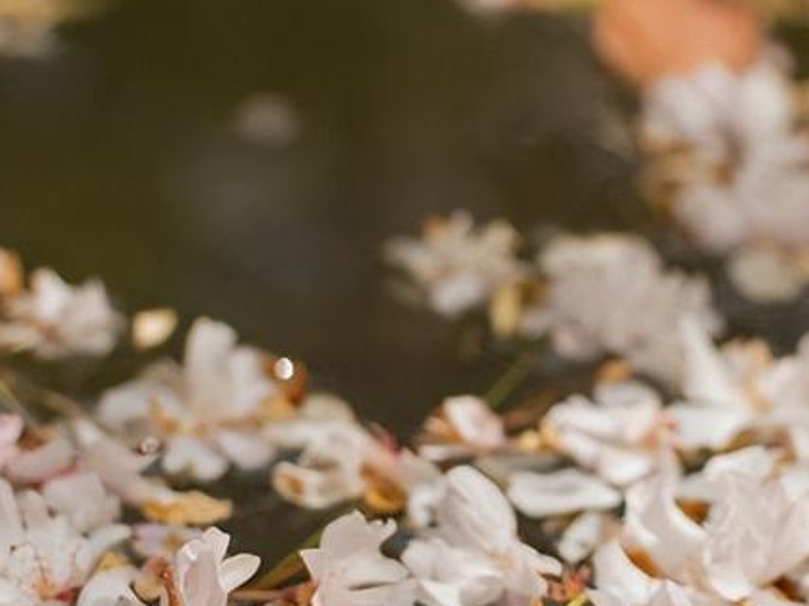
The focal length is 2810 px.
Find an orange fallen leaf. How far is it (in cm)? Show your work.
Position in the image: (671, 27)
Endpoints: (593, 23), (760, 29)
Apparent span = sqrt((760 - 593)^2 + (29 - 23)^2) = 167 px
Real span: about 3.3 cm
Distance from the camera = focal length * real span / apparent span = 2810 * 3.3 / 167 = 55.5 cm
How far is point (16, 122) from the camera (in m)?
0.520
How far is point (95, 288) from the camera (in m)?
0.472
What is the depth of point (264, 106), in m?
0.532
